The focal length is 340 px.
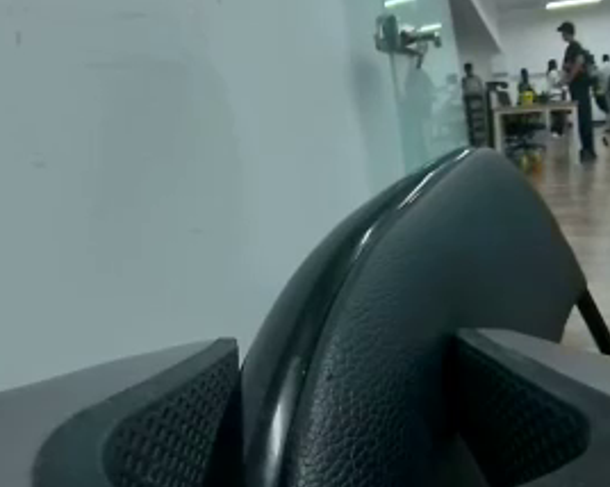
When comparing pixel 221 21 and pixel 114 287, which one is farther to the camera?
pixel 221 21

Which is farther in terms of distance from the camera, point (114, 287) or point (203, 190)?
point (203, 190)

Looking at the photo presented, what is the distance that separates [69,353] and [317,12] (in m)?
0.68

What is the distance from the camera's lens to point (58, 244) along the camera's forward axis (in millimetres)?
299

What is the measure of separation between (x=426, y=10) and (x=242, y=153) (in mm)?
861

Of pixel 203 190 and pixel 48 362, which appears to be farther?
pixel 203 190

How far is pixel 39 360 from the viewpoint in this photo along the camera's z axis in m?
0.29

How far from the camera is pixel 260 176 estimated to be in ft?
1.67

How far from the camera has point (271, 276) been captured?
1.767 feet

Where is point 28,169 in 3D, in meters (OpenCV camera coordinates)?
(-0.254, -0.056, 0.268)

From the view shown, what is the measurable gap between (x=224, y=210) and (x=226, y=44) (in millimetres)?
236

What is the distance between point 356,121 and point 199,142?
1.395 feet

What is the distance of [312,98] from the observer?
597 millimetres

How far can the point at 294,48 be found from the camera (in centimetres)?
54.5

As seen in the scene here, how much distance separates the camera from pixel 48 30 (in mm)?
255

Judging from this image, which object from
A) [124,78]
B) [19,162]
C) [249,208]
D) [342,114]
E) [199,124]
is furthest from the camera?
[342,114]

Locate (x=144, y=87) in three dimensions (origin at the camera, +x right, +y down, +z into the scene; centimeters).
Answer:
(-18.6, -16.9, 34.8)

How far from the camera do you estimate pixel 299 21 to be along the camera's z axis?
1.798ft

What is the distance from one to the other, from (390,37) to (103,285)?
24.96 inches

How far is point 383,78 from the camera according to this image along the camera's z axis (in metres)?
0.83

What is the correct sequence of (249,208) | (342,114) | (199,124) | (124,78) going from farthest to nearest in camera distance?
(342,114) → (249,208) → (199,124) → (124,78)

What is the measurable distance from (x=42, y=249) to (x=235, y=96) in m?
0.31

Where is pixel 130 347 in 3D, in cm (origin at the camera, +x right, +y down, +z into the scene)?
(-18.9, 11.7, 36.4)
